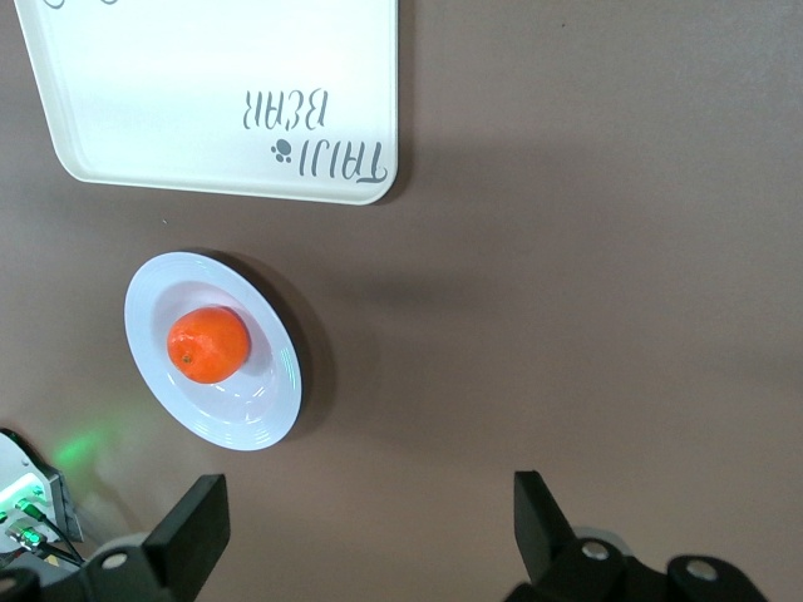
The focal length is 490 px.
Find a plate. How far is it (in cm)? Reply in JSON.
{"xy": [271, 420], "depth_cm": 48.8}
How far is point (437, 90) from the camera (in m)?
0.343
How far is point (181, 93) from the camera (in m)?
0.424
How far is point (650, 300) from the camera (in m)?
0.337
